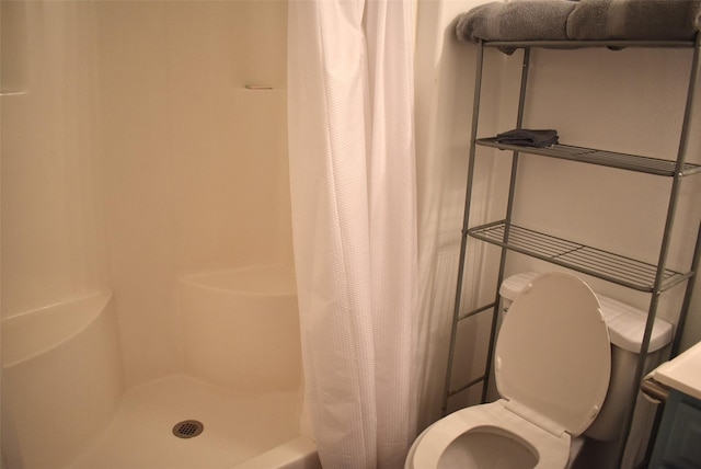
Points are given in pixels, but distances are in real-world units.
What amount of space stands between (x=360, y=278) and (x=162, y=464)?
987 mm

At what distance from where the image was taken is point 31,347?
5.39 ft

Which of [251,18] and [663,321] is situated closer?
[663,321]

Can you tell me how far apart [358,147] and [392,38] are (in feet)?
0.99

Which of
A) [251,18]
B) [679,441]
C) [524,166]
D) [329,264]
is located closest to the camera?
[679,441]

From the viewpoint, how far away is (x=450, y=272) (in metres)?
1.79

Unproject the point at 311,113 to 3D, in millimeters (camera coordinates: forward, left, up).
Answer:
(1341, 97, 303)

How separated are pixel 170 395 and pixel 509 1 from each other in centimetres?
187

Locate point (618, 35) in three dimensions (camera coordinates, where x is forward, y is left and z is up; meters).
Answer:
(1.23, -0.61, 0.46)

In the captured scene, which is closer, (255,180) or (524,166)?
(524,166)

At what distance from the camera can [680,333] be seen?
146cm

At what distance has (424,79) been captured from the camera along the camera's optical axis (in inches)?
60.8

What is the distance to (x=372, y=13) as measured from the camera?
1379 mm

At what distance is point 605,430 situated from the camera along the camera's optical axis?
1454 millimetres

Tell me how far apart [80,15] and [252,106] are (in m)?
0.67

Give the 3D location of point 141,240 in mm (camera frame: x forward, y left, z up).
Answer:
(2102, 818, -24)

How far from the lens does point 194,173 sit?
2148mm

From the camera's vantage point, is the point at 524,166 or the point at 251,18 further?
the point at 251,18

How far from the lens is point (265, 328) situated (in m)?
2.12

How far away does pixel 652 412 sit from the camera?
1491 millimetres

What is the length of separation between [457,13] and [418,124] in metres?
0.32

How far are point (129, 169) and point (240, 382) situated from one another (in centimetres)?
94

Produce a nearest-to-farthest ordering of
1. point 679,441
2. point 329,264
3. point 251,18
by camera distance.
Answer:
point 679,441
point 329,264
point 251,18
